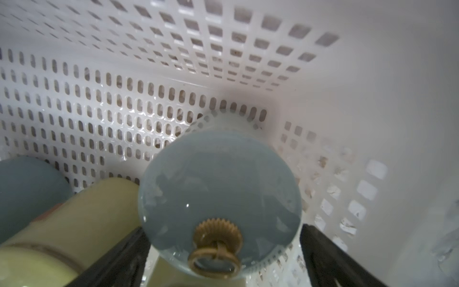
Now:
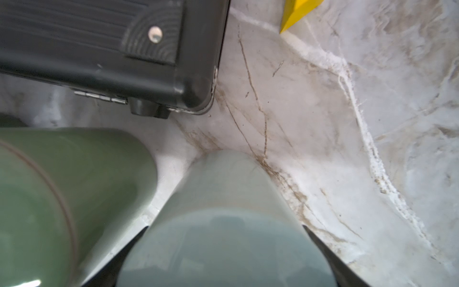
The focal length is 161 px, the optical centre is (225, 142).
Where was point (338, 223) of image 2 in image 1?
out of view
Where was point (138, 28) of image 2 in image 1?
out of view
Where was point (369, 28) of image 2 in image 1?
out of view
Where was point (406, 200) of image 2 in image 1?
out of view
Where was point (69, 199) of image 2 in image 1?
moved
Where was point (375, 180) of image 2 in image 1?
out of view
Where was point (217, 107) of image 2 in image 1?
out of view
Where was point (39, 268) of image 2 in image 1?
moved
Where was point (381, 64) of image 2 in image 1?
out of view
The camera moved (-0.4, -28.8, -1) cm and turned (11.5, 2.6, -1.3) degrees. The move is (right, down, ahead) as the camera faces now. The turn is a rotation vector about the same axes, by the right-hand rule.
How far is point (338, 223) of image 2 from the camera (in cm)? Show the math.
Match in image 1: out of view, so can't triangulate
Depth ~ 14.7 cm
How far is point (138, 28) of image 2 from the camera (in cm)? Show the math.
Match in image 1: out of view, so can't triangulate
Depth ~ 6.9 cm
